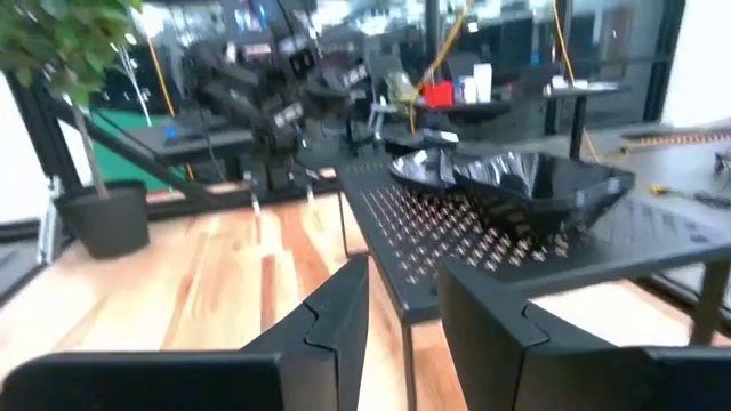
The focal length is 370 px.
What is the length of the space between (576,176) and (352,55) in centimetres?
42.6

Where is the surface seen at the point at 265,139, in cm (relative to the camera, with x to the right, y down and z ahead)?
(-20.3, -12.4, 70.2)

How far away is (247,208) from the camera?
28.46 inches

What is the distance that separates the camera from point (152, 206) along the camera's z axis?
72.9 centimetres

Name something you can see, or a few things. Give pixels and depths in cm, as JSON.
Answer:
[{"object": "plate", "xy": [537, 184], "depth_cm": 28.6}]

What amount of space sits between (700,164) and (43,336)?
423.3cm

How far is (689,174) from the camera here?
298.0 centimetres

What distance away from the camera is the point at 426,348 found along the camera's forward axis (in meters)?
0.341

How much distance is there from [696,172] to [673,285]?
11.513 feet

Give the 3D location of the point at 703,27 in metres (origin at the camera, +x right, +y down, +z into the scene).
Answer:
(3.527, -1.894, 3.921)

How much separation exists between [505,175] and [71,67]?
1.859ft

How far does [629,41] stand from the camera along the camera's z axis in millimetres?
4159

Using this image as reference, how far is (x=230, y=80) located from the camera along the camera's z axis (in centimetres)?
73.1

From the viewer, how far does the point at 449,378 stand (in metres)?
0.307

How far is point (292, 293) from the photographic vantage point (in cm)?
44.2

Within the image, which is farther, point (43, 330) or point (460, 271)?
point (43, 330)

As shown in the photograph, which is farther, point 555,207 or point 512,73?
point 512,73

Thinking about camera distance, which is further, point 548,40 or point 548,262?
point 548,40
